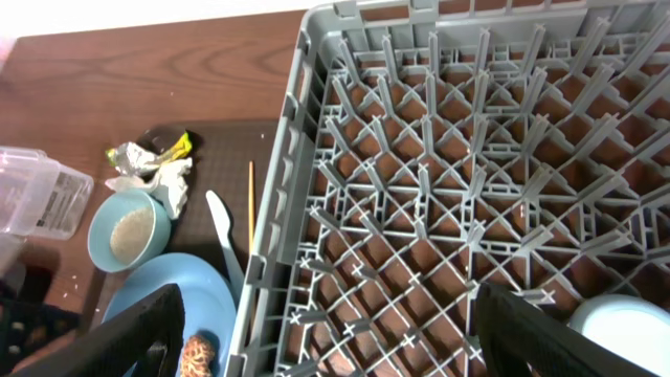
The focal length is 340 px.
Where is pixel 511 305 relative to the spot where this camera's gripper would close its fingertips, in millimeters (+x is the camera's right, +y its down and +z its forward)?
(45, -5, -10)

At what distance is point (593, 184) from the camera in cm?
33.7

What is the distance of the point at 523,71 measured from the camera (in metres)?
0.404

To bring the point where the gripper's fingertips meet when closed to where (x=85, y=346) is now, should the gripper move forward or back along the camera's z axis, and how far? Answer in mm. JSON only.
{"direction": "back", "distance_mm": 30}

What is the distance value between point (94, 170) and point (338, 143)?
18.25 inches

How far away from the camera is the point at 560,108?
15.36 inches

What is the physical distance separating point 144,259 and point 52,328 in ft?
0.410

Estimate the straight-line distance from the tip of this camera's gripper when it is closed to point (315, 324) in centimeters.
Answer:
32.9

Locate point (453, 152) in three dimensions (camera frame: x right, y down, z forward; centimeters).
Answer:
(14.9, -4.2, 41.5)

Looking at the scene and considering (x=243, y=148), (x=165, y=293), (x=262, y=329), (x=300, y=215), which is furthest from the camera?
(x=243, y=148)

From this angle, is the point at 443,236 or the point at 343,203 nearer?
the point at 443,236

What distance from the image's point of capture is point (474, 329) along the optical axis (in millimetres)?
346

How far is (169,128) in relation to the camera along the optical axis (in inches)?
22.50

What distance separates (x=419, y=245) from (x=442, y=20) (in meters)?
0.276

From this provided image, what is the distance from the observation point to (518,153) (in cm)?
38.3

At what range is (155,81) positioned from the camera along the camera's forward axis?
2.063ft

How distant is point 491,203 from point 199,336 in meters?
0.388

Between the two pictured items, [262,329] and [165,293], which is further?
[262,329]

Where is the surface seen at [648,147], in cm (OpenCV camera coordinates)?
(31.3, -3.9, 33.3)

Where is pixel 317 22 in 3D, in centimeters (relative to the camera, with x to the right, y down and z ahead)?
(-1.9, -21.6, 44.7)

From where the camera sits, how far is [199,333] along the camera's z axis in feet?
1.430

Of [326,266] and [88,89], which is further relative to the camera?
[88,89]

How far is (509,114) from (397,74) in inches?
5.84

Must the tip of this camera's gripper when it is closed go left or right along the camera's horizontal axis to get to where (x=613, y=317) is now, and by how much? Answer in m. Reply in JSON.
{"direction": "right", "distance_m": 0.190}

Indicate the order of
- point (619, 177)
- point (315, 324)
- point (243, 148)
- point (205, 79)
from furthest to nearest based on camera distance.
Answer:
point (205, 79) > point (243, 148) > point (315, 324) > point (619, 177)

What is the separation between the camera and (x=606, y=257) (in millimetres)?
332

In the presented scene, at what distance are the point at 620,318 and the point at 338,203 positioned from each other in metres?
0.283
